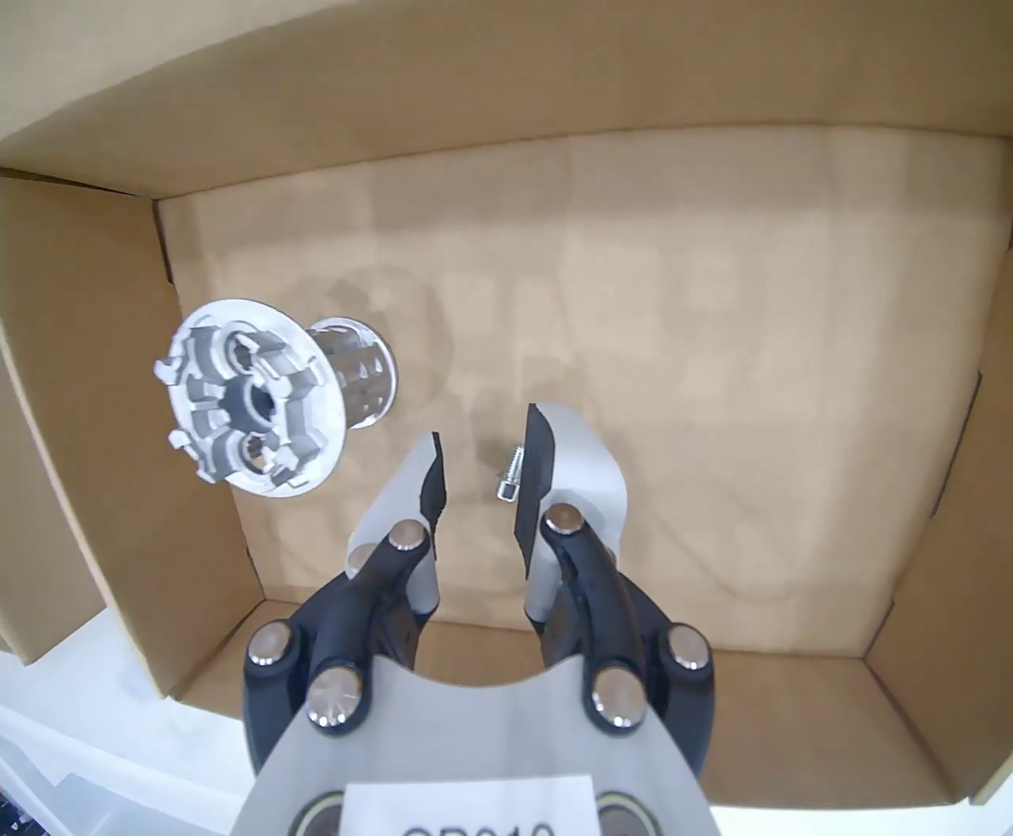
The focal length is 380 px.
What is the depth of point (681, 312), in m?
0.13
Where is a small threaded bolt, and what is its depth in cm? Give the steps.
Location: (508, 488)
Endpoints: (505, 500), (519, 446)
Size in the image = √((519 − 505)² + (500 − 446)²) = 56 px
True size ≈ 2.4 cm
Depth = focal length × true size ÷ size in the image = 380 × 2.4 ÷ 56 = 16.3 cm
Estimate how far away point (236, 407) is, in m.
0.11
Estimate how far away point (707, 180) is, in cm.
11.7
